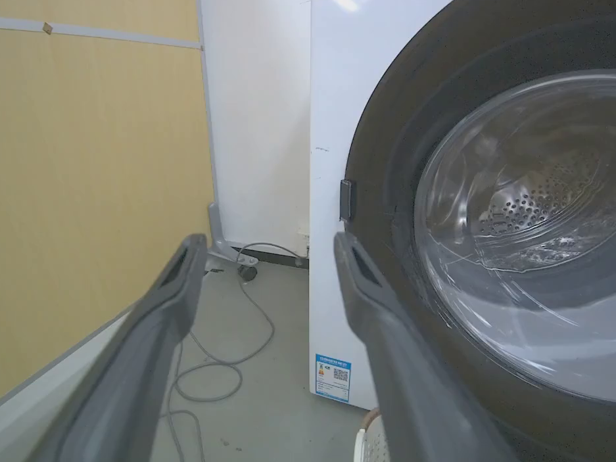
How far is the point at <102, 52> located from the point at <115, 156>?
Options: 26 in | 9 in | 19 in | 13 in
9 in
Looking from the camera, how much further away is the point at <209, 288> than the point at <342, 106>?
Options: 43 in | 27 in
27 in
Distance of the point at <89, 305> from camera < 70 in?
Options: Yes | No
Yes
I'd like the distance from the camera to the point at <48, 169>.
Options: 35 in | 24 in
24 in
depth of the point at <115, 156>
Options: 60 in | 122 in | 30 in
30 in
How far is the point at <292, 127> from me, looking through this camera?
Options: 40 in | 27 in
40 in
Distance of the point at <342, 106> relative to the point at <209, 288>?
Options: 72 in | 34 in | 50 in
34 in
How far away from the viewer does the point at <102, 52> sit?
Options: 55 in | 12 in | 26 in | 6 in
26 in
